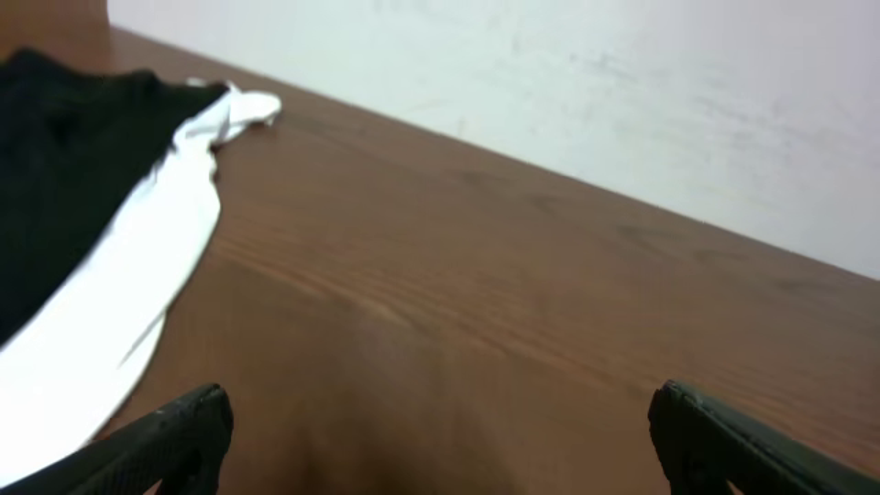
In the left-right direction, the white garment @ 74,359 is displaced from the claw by 0.186 m left.
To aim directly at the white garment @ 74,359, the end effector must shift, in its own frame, down.
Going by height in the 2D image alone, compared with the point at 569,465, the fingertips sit higher.
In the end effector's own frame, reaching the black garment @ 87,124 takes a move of 0.289 m left, 0.005 m up and 0.294 m forward.
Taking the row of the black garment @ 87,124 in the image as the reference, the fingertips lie below it.
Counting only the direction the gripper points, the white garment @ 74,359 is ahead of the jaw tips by 0.105 m.
